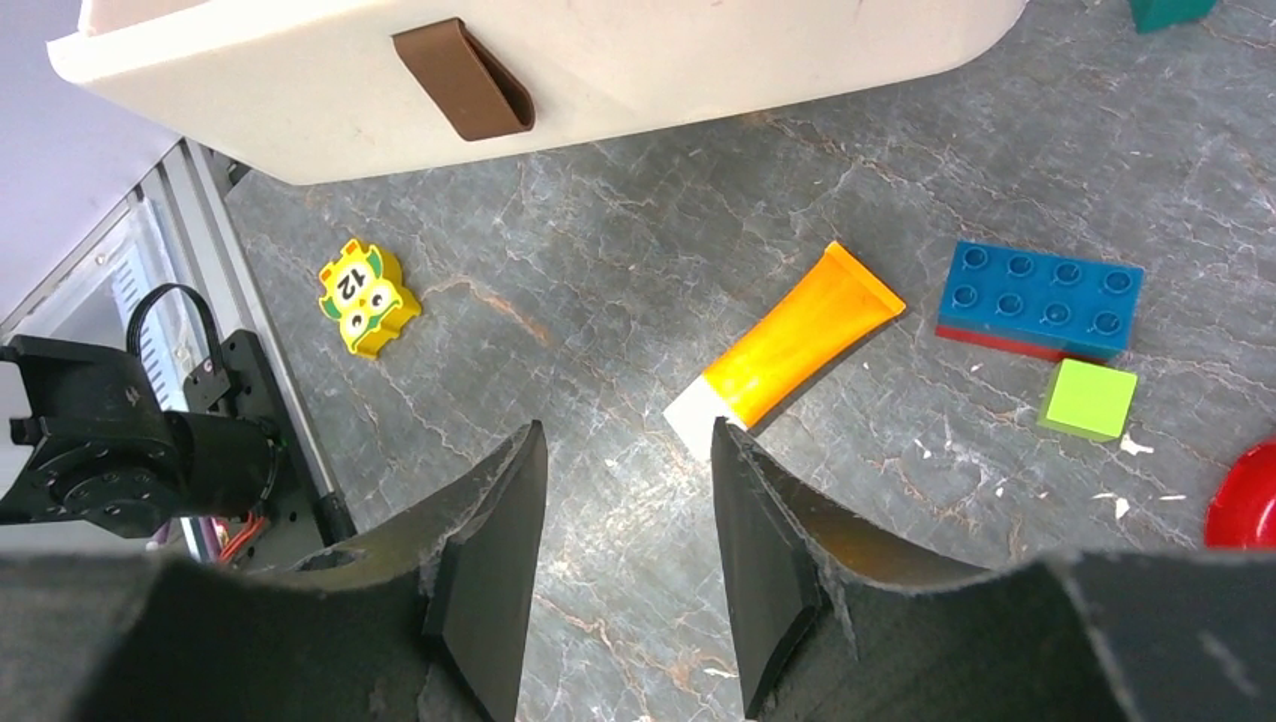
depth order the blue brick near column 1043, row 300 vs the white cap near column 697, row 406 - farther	The white cap.
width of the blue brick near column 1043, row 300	0.034 m.
